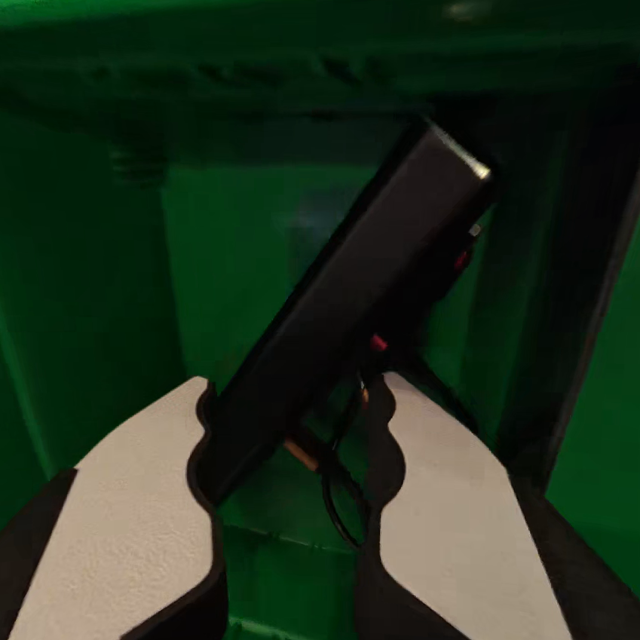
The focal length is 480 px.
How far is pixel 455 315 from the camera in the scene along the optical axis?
16.8 cm

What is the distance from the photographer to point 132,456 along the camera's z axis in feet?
0.297

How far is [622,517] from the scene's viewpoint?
17.3 cm

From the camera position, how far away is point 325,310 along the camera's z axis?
0.125 m

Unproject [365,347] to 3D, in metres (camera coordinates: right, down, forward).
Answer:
(0.012, 0.010, 0.135)

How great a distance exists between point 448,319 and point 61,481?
5.08 inches

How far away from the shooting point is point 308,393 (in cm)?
13.8

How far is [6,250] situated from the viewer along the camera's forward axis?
0.128 meters

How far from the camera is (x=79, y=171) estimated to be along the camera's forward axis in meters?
0.150

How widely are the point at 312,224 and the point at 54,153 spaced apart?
0.260 ft

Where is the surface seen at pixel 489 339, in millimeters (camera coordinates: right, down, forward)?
(56, 9, 166)

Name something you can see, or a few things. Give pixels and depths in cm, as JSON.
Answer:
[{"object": "black USB hub", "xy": [353, 299], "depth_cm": 12.2}, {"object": "green bin", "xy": [74, 224], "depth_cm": 14.9}]

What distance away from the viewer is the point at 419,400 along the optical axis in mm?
114

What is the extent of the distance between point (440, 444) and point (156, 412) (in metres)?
0.062
